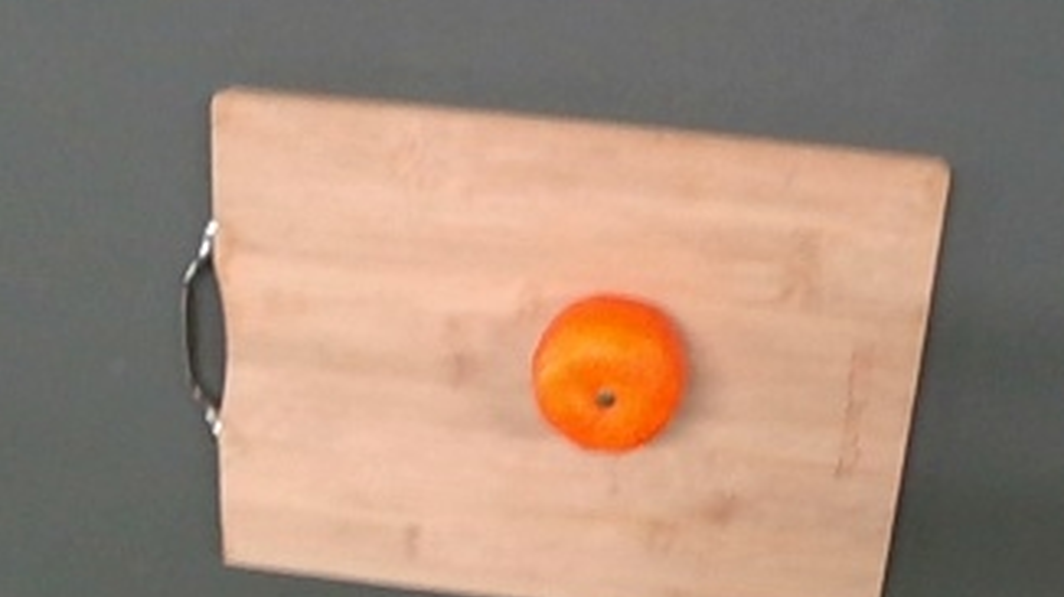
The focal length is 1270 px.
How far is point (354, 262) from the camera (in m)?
0.588
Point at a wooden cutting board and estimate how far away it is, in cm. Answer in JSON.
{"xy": [399, 243], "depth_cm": 58.3}
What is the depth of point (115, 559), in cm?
65.8
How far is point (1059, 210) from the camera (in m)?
0.567
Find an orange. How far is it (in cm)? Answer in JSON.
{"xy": [611, 357], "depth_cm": 53.4}
